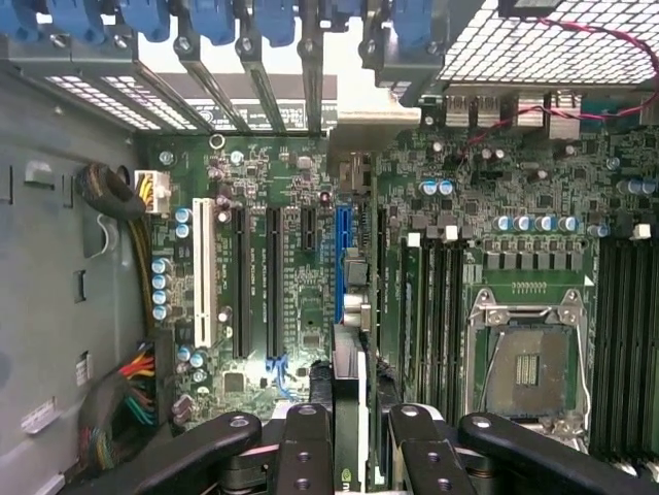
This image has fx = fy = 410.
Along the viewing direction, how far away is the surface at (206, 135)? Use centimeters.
approximately 23.9 cm
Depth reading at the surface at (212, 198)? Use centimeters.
approximately 24.1 cm
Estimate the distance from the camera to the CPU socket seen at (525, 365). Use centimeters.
approximately 25.2 cm
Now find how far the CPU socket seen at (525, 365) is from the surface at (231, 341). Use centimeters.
approximately 18.3 cm
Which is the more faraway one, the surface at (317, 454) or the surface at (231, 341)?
the surface at (231, 341)
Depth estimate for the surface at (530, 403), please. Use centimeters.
approximately 25.2 cm
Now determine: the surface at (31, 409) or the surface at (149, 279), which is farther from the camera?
the surface at (149, 279)
